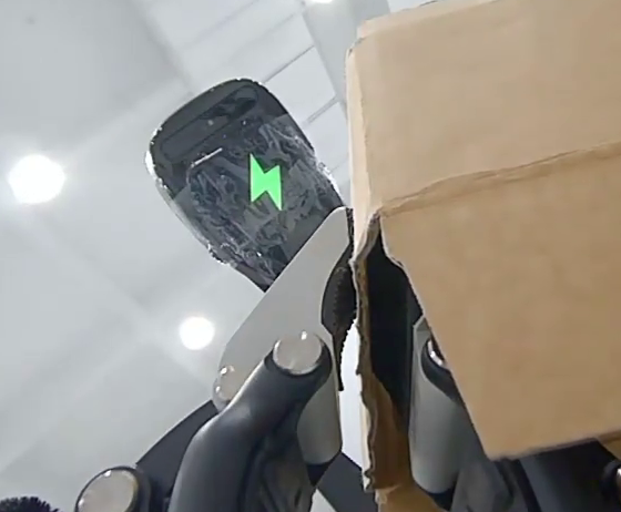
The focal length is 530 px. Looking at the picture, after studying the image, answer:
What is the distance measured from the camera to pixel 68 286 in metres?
3.869

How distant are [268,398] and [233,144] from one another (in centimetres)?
44.0

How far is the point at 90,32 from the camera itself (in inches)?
126.76

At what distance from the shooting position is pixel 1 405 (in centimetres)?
410.4

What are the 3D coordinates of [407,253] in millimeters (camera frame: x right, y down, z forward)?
(15, 0, 87)

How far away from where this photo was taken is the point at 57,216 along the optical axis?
3.586m

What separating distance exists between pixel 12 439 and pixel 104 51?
111.24 inches

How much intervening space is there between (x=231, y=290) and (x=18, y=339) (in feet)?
4.532

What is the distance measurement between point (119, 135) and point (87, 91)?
305mm

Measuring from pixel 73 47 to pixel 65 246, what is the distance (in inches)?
48.60

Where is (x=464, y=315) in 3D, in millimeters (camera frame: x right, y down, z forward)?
(22, 9, 79)

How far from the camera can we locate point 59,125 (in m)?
3.399

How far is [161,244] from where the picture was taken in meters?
3.884

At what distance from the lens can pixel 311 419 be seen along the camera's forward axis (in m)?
0.091

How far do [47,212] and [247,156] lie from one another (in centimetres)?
343.5

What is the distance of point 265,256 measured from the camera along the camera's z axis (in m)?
0.510

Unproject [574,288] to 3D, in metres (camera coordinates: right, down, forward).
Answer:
(0.039, 0.006, 0.076)

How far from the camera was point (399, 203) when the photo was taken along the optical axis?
0.092m
